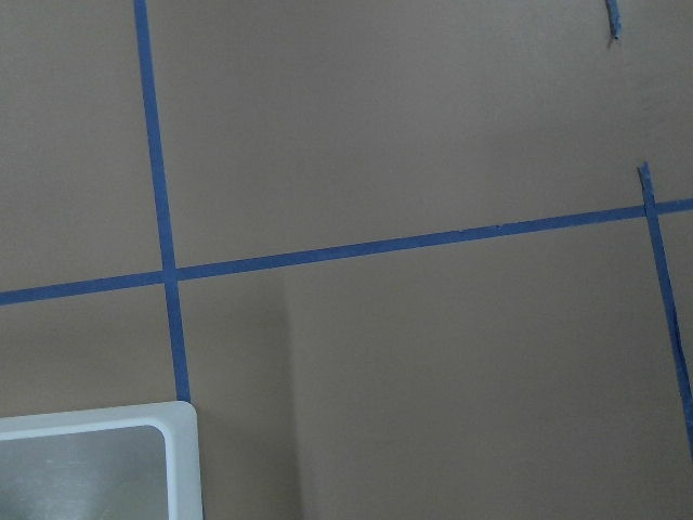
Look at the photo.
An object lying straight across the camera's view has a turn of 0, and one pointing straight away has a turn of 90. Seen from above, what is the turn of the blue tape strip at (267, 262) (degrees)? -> approximately 8°
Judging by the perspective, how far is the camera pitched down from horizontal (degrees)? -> approximately 83°
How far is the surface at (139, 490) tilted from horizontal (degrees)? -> approximately 4°
